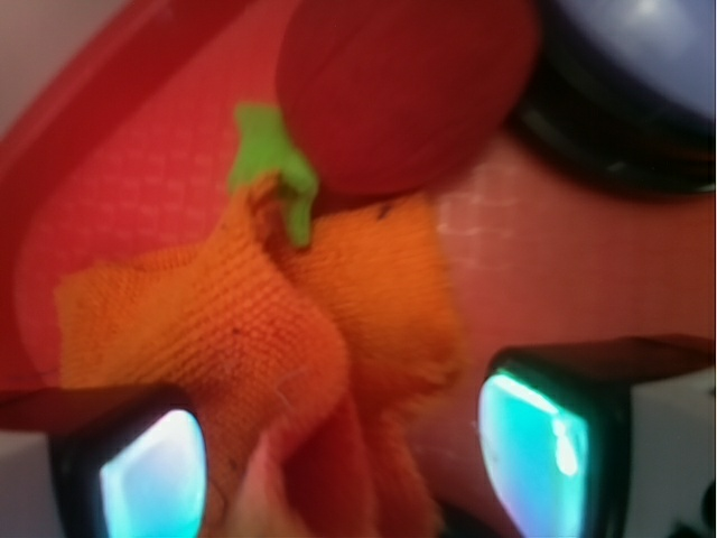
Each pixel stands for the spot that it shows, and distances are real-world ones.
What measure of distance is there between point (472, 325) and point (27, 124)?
5.46 inches

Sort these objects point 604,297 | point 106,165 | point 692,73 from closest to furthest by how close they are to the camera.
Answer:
point 692,73 → point 604,297 → point 106,165

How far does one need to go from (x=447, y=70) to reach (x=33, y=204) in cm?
12.1

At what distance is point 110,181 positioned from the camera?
0.10 m

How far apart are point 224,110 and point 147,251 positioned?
43 mm

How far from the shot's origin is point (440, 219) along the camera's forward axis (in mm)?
87

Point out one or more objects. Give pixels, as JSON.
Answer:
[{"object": "red ball", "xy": [402, 91]}, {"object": "orange rag", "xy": [270, 324]}]

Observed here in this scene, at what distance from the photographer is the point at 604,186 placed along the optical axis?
0.08 metres

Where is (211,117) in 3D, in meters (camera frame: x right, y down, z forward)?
(-0.034, -0.042, 0.097)

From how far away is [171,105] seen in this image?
9.9cm

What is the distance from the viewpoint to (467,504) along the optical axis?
85mm

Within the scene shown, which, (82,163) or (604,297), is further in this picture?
(82,163)

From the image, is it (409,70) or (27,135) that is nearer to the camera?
(409,70)

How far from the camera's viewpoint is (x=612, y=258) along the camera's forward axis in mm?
80

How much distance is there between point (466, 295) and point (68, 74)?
0.420 feet

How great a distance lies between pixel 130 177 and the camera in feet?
0.33

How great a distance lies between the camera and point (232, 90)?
0.10 meters

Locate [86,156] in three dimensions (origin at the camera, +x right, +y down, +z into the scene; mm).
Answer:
(-74, -34, 103)
